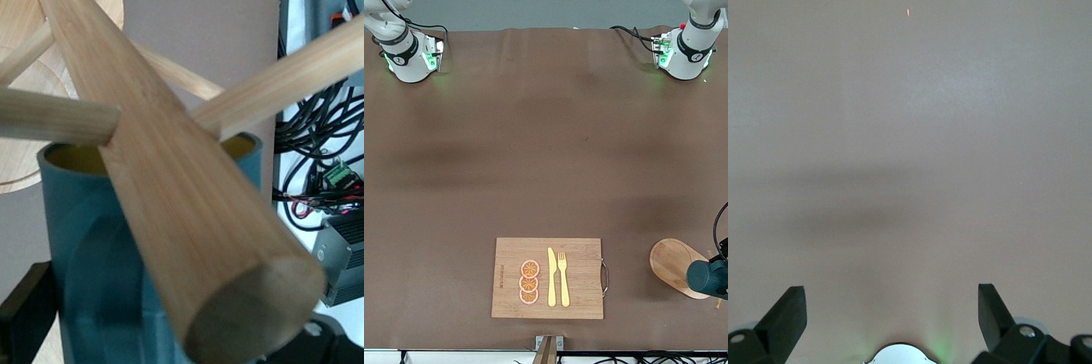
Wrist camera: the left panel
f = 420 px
(1) State the up/down offset of the cup at (92, 274) from the gripper's pointing line in the gripper's own frame. Report lengths in metres.
Solution: up 0.031 meters
(2) Lateral offset direction of the cup at (92, 274) relative to the TCP: left or right?
Solution: left
(3) the depth at the wooden mug stand at (157, 166)? Report lengths in metres.
Solution: 0.078 meters
(4) Which way, and how far, should the hand shift sideways to be centered on the wooden mug stand at (157, 166)? Report lengths in metres.
Solution: right 0.006 meters
